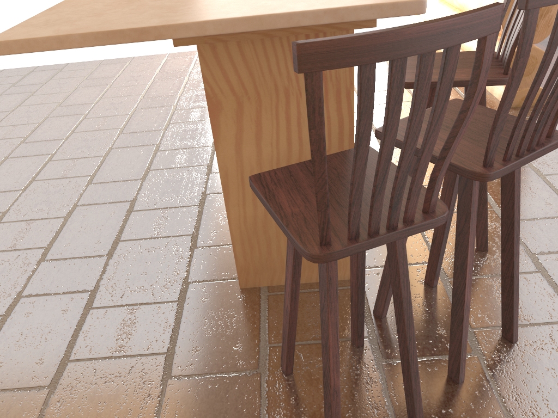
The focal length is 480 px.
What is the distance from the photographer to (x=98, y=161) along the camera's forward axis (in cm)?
354

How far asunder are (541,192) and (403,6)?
1877 millimetres

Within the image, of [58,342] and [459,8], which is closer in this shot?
[58,342]

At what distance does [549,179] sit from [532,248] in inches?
27.7

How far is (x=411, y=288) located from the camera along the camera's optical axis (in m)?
2.15

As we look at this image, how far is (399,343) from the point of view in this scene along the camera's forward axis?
145 cm

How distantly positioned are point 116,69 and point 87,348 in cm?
431

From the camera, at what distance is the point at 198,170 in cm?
329

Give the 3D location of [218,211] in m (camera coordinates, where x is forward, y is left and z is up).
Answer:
(2.83, 0.35, -0.01)

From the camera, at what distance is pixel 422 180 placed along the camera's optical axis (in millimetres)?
1051

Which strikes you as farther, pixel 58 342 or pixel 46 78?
pixel 46 78

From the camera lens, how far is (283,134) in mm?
1833

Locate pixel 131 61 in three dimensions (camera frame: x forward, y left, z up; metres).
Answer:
(5.82, 1.78, 1.78)

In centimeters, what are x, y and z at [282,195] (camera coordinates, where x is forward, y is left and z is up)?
(127, -1, 4)

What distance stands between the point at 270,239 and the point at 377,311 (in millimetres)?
546

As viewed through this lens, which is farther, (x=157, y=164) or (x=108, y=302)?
(x=157, y=164)

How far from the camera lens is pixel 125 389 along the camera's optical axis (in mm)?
1832

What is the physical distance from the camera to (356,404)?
66.7 inches

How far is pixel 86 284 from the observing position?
7.79ft

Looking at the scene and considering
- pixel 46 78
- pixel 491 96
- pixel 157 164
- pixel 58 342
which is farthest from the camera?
pixel 46 78

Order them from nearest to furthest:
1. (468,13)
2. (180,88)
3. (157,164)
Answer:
(468,13)
(157,164)
(180,88)

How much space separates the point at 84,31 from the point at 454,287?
136 cm

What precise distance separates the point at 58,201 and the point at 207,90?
1826 mm
